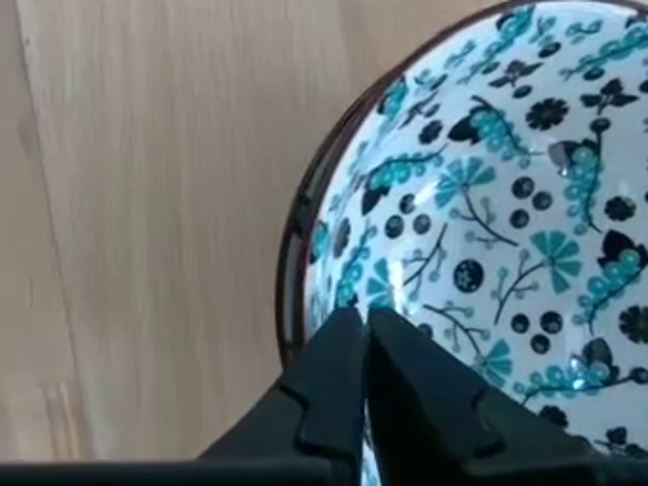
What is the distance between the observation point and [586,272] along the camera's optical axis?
6.67 inches

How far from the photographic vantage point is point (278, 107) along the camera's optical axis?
185 mm

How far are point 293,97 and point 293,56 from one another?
1.3 cm

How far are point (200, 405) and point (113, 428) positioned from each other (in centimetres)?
2.6

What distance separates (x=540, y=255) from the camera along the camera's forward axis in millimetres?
171

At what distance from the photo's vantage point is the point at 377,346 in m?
0.087

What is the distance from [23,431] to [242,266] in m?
0.200

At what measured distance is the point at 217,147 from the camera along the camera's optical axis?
0.182 m

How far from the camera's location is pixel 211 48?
0.589ft

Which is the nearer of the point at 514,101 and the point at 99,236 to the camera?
the point at 514,101

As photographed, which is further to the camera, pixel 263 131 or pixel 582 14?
pixel 263 131

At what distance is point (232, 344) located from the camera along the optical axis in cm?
18.6

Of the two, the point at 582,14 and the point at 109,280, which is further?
the point at 109,280

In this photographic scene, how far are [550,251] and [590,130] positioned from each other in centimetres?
3.5

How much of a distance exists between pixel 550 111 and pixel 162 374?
13.0 centimetres

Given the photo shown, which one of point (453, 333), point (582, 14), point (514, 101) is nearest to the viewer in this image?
point (582, 14)

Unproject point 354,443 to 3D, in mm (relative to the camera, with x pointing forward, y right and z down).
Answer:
(63, 3, 20)

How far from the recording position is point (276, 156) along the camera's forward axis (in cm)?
18.6

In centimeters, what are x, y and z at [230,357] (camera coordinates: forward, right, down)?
(18.7, -2.8, 3.5)

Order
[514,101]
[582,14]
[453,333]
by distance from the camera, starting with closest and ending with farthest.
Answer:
1. [582,14]
2. [514,101]
3. [453,333]

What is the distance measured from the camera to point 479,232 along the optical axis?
17.0 cm

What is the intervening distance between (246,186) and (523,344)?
92mm

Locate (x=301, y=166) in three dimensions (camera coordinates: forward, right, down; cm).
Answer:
(18.8, -0.7, -2.4)
